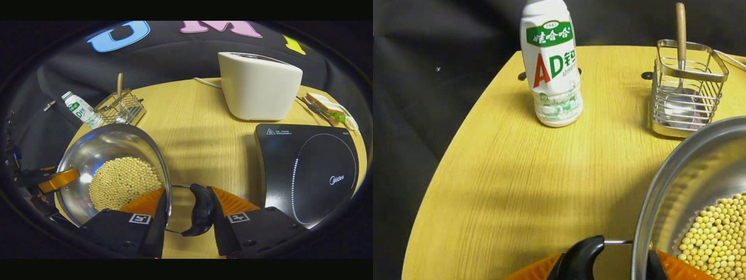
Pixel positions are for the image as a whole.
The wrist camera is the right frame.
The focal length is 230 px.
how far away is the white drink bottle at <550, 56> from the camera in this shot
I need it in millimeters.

216 millimeters.

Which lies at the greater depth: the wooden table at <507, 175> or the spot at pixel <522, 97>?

The spot at pixel <522, 97>.

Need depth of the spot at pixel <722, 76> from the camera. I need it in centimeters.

16.8 centimeters.

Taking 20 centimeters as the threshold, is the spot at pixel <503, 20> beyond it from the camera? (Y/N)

Y.

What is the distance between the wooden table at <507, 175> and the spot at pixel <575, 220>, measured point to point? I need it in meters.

0.093 meters.

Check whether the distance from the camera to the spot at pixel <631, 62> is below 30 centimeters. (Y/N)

N.

